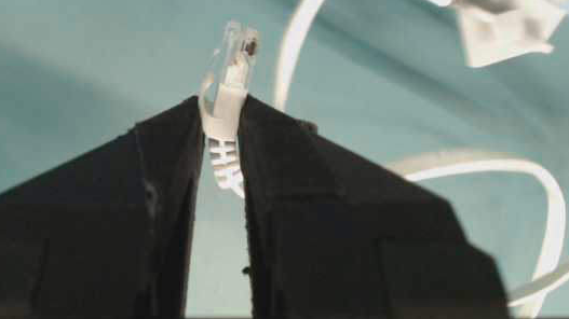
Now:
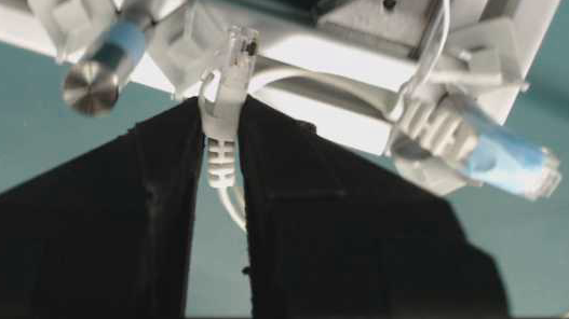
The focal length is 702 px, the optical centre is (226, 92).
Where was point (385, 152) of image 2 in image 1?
[453, 4]
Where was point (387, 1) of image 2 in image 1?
out of view
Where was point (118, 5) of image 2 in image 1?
out of view
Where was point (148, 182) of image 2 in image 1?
on the gripper
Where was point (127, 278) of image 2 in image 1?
on the gripper
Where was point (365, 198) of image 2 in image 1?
on the gripper
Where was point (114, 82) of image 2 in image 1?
out of view
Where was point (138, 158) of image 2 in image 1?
on the gripper
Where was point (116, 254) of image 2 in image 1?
on the gripper
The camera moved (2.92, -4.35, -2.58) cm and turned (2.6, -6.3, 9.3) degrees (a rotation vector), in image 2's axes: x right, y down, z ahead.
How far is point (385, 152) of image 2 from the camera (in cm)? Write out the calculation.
Same point in image 1: (453, 4)
Lens distortion: small
Without the rotation = (453, 4) rotated by (-2.6, 6.3, -9.3) degrees = (524, -10)
Disparity in y = -10 - 152 = -162 px
Pixels from centre = -10 - 92 = -102 px
Depth = (focal length * move down - pixels from centre * move ahead) / disparity = (702 * (-4.35) - (-102) * (-2.58)) / (-162) = (-3053.7 - 263.16) / (-162) = -3316.86 / (-162) = 20.5 cm
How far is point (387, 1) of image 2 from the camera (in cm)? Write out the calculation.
Same point in image 1: out of view, so can't triangulate
Depth ≈ 19.5 cm
